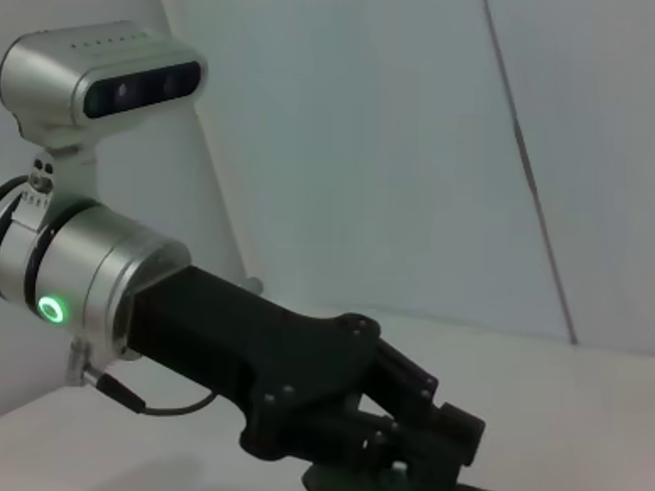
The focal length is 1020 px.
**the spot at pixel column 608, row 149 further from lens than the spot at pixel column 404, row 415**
Yes

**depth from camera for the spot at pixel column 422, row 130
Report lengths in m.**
Approximately 0.762 m

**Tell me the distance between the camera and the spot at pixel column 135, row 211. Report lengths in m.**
Approximately 1.005 m

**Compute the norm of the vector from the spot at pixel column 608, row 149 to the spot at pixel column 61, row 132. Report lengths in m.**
Approximately 0.347 m

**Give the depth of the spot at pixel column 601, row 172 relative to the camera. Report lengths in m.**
Approximately 0.647 m

